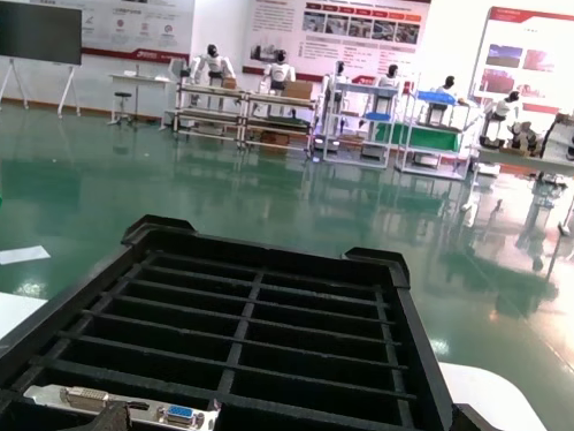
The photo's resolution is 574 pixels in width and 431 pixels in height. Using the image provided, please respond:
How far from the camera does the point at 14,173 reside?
3.876 metres

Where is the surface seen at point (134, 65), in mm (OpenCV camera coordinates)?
(-2269, -2226, 6568)

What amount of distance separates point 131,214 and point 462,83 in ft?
16.471

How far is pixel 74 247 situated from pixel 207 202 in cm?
138.1

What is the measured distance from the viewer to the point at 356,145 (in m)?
6.347

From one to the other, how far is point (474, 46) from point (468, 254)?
12.540ft

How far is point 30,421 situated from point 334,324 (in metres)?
0.281

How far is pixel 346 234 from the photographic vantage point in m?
3.531

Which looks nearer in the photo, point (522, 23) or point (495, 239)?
point (495, 239)

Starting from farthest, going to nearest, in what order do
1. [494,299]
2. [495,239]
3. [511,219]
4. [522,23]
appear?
[522,23], [511,219], [495,239], [494,299]

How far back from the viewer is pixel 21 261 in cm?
232.5

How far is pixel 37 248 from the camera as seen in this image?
2.508 meters

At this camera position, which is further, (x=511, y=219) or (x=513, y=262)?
(x=511, y=219)

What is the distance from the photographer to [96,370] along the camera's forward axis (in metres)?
0.337

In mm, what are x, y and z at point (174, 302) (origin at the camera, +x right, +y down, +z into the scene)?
(-119, 92, 470)

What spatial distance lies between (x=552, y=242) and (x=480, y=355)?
2511 mm

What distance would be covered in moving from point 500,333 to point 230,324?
244.2 cm

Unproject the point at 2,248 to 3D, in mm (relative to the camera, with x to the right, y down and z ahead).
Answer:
(-1610, 186, 2449)

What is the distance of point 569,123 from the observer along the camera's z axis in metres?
3.942

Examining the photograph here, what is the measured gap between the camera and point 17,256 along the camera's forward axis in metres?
2.372

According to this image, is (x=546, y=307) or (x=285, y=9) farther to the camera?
(x=285, y=9)

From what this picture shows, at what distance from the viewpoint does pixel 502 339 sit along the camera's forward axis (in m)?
2.421

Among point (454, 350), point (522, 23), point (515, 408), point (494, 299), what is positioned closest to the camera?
point (515, 408)
